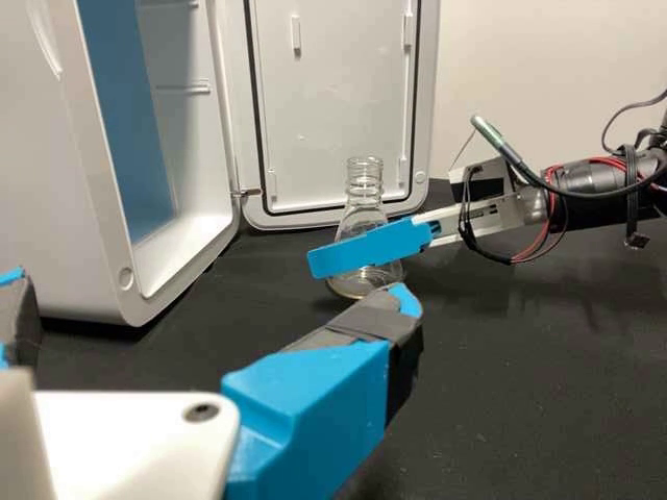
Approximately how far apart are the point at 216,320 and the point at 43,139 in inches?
7.86

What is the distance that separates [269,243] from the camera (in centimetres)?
60.0

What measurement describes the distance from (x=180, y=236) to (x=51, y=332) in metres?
0.17

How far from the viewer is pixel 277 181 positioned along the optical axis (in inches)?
24.03

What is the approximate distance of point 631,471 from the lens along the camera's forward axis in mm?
276

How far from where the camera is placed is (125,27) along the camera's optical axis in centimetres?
50.1

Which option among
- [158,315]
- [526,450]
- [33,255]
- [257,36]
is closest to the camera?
[526,450]

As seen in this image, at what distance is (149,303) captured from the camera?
41.2cm

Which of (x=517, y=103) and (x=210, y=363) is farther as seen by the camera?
(x=517, y=103)

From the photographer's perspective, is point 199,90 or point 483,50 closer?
point 199,90

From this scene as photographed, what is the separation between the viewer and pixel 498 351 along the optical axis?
0.38 meters

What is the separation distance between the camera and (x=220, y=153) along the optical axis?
1.864 feet

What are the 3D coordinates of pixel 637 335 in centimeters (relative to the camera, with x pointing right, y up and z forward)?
(25.8, -7.1, 39.9)

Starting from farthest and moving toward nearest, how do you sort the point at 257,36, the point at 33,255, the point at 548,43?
the point at 548,43 > the point at 257,36 > the point at 33,255

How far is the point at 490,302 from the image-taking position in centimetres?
45.3

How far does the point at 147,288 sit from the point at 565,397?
35.2 centimetres

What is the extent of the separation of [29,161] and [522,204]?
37.4 centimetres

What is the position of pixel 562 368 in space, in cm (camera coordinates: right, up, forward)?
(17.8, -9.0, 36.2)

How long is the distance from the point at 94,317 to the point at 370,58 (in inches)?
16.96

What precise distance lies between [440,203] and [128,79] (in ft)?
1.51

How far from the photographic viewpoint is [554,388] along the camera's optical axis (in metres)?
0.34

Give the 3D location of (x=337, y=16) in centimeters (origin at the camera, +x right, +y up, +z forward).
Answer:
(0.7, 27.9, 55.8)

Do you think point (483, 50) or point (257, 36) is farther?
point (483, 50)
